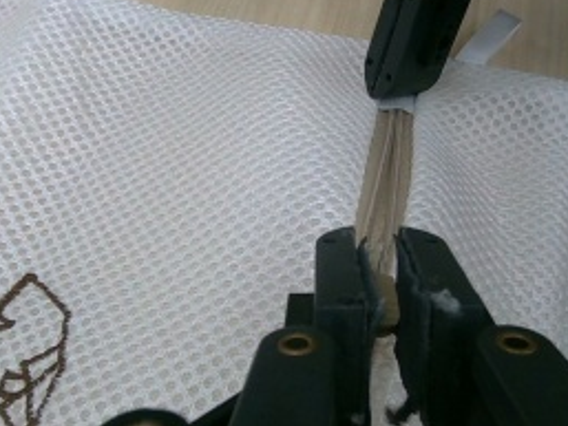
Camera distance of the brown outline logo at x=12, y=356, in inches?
5.7 inches
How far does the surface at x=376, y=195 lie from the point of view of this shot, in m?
0.161 meters
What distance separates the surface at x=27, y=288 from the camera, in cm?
15.5 centimeters
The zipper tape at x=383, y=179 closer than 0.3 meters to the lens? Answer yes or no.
yes
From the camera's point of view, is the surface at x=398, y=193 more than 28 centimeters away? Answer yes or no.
no
